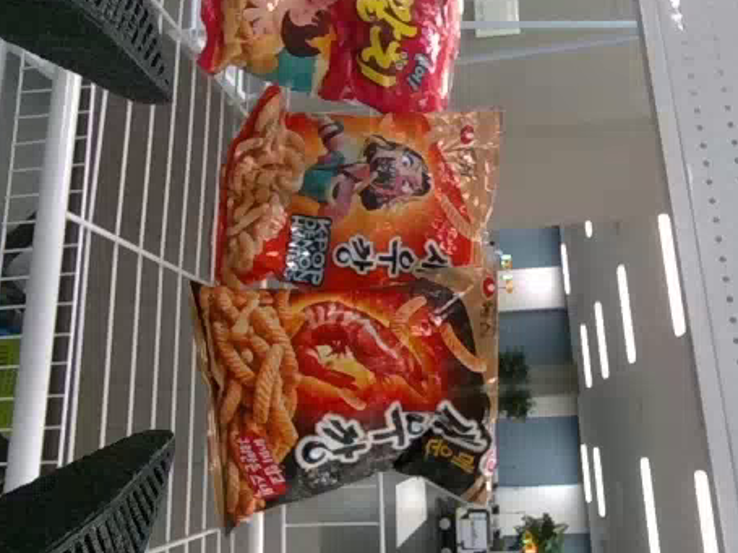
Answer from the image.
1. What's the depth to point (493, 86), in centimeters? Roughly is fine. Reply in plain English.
Point (493, 86) has a depth from the camera of 163cm.
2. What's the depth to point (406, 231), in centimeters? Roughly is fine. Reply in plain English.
Point (406, 231) has a depth from the camera of 47cm.
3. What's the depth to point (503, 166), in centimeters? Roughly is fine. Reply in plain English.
Point (503, 166) has a depth from the camera of 183cm.
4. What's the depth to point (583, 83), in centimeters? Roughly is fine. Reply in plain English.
Point (583, 83) has a depth from the camera of 158cm.
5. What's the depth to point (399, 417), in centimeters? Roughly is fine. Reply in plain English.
Point (399, 417) has a depth from the camera of 43cm.
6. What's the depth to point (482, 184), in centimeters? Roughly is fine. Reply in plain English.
Point (482, 184) has a depth from the camera of 49cm.
